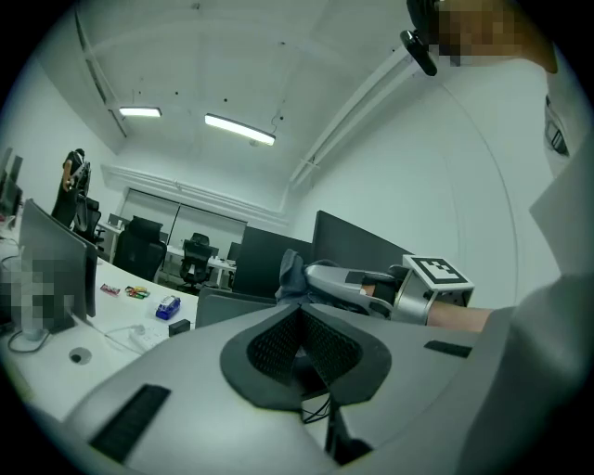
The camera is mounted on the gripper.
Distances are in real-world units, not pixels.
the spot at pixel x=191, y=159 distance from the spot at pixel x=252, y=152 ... 150 cm.
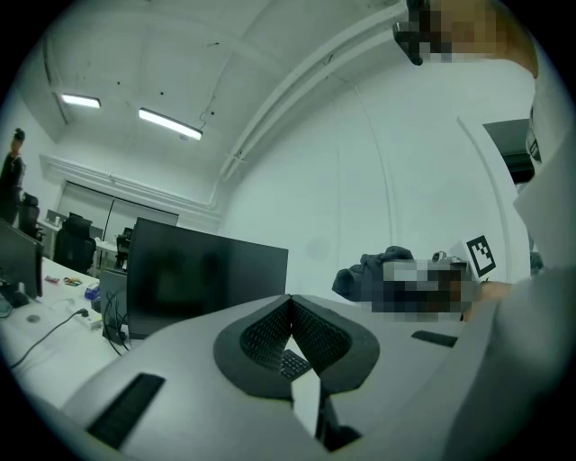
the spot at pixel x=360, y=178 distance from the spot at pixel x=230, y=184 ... 324 cm.
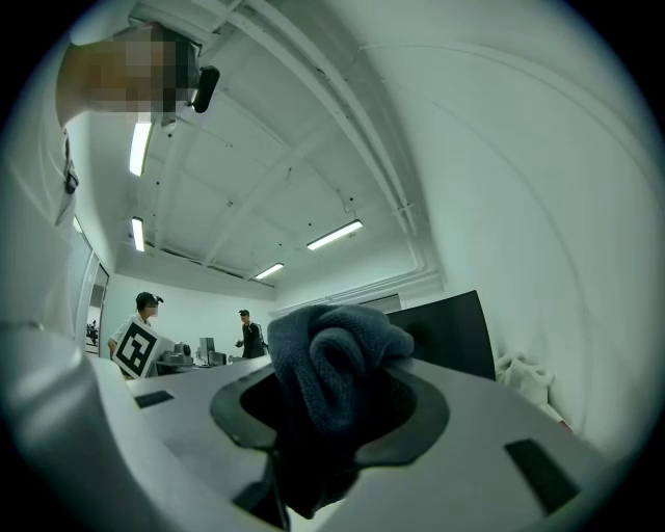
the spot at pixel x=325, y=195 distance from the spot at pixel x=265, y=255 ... 250 cm.
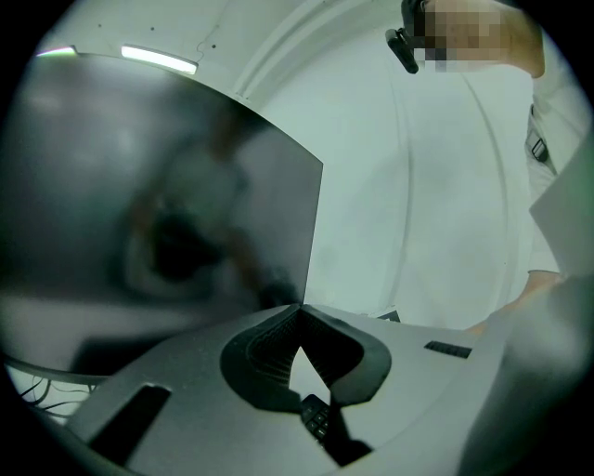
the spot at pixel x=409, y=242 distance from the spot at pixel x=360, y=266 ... 17 cm.
